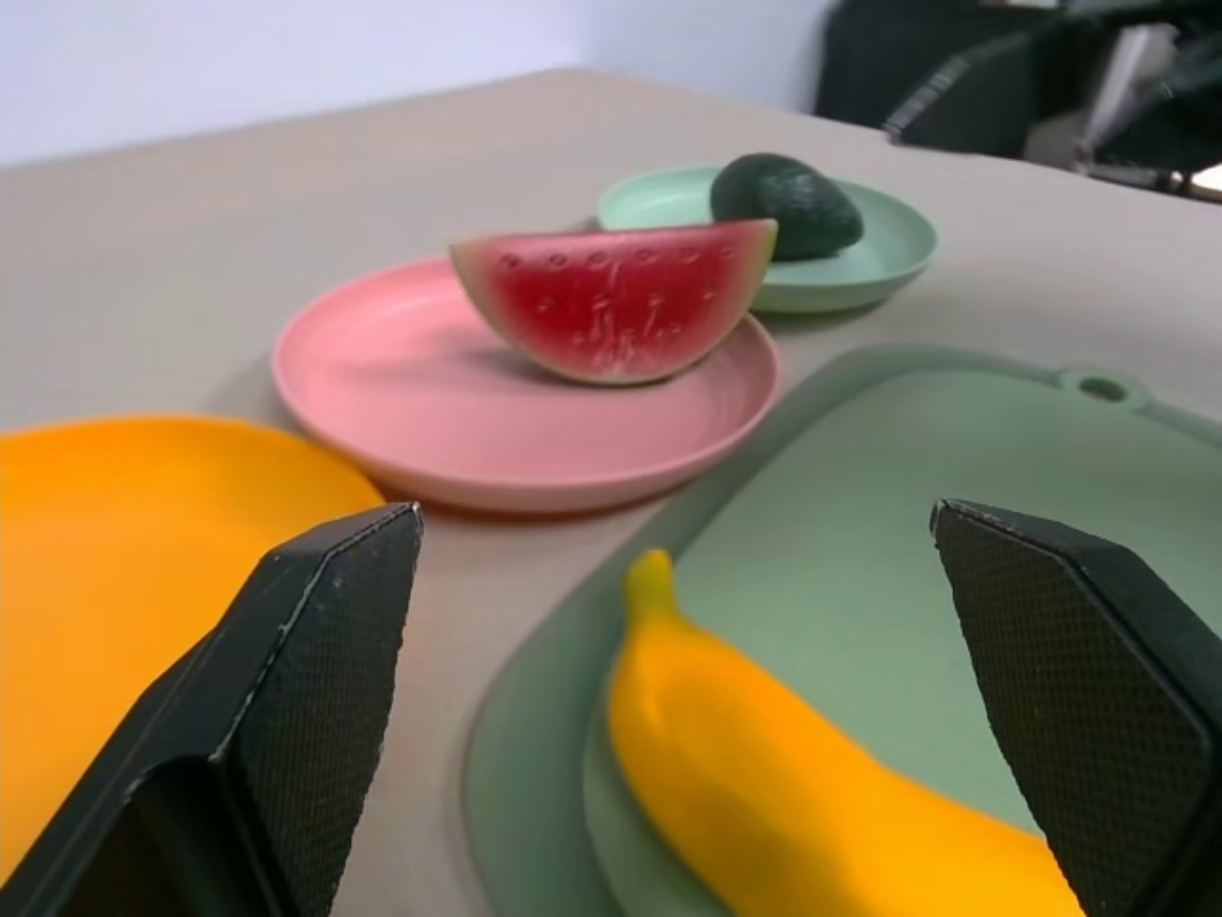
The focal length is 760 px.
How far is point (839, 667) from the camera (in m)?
0.198
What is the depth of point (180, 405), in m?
0.302
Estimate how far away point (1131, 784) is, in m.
0.064
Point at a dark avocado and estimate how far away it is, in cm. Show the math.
Pixel: (781, 205)
Edge pixels: (724, 167), (844, 248)
Apparent size = √((844 - 724)² + (248 - 167)²) = 145 px
Physical size ≈ 7.8 cm
Depth = focal length × physical size / apparent size = 760 × 7.8 / 145 = 40.9 cm
